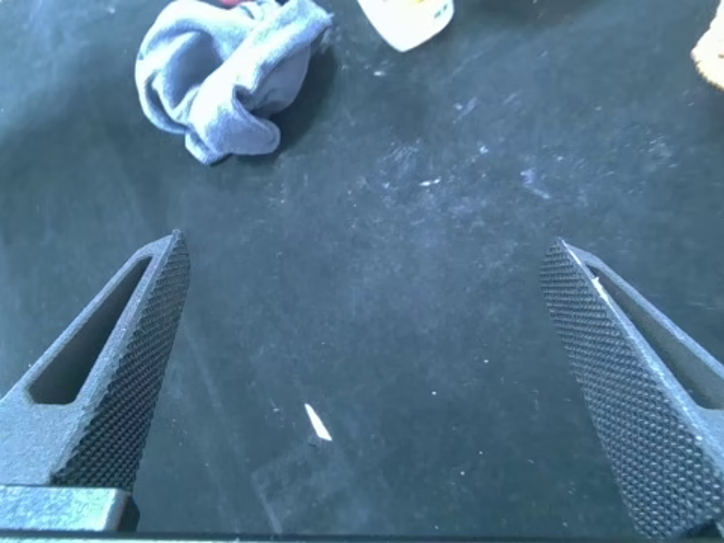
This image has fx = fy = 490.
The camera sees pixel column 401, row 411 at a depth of 242 mm.
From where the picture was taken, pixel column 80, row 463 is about 73 mm away.
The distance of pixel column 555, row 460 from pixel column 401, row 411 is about 71 mm.
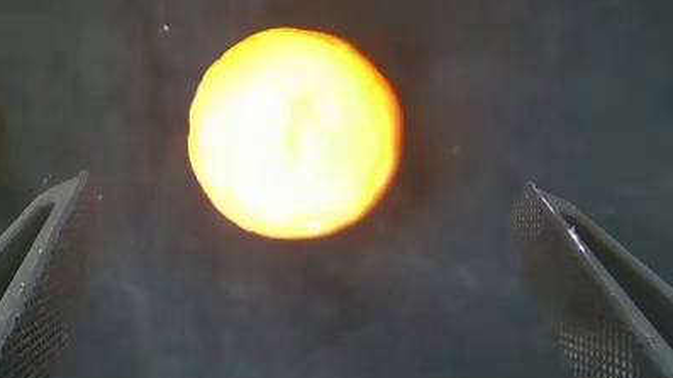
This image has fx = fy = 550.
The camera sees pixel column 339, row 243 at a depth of 240 mm.
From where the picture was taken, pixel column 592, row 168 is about 248 mm away.
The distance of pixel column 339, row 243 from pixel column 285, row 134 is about 91 mm.
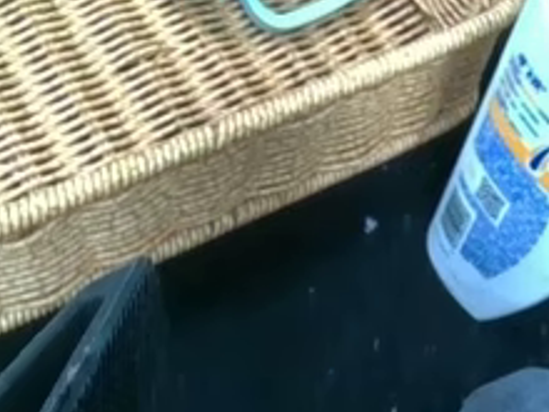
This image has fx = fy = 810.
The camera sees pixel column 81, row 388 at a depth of 96 mm.
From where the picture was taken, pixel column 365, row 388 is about 292 mm away.
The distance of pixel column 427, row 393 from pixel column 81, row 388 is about 216 mm.
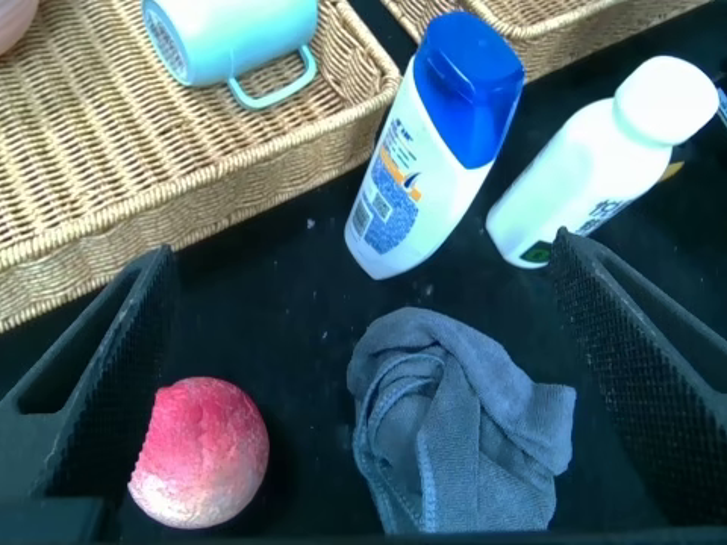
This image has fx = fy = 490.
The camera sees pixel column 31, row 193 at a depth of 284 mm.
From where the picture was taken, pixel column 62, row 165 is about 296 mm away.
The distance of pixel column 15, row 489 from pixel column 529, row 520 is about 217 mm.
